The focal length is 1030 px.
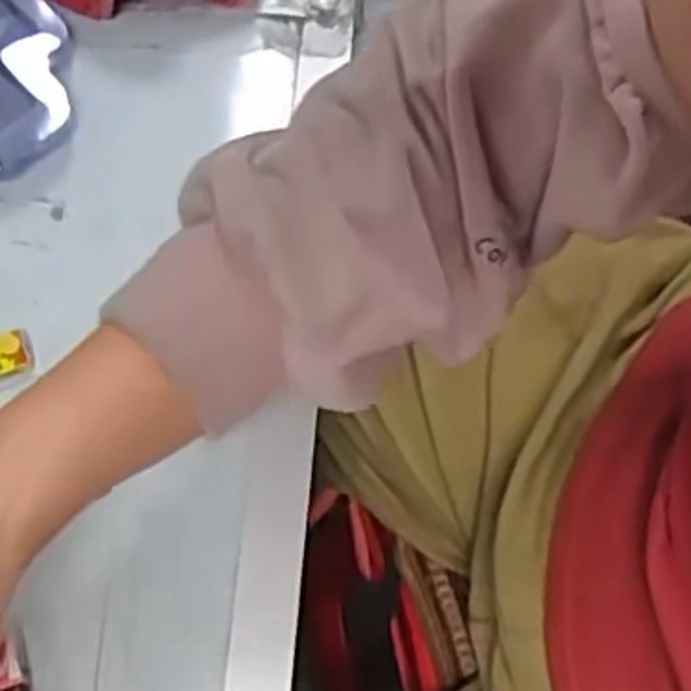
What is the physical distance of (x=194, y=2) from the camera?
1.611ft

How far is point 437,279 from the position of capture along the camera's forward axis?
329 millimetres

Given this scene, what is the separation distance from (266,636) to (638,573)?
138 mm

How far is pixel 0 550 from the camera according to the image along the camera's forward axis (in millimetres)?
293

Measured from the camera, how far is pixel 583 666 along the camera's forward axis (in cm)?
37.9

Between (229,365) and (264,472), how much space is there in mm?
111

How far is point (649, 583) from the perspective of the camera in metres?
0.35

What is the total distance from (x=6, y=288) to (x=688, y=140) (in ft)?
0.93

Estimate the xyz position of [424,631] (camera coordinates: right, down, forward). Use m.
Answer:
(0.041, 0.152, 0.557)

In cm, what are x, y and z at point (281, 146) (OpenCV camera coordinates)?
(-2.2, -6.5, 33.2)

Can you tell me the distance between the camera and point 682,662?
33.6cm

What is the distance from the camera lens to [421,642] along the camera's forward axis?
557 mm

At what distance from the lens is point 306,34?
49.1 centimetres

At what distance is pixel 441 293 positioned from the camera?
330 mm

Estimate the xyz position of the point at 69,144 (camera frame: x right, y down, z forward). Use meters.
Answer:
(-0.127, -0.092, 0.459)
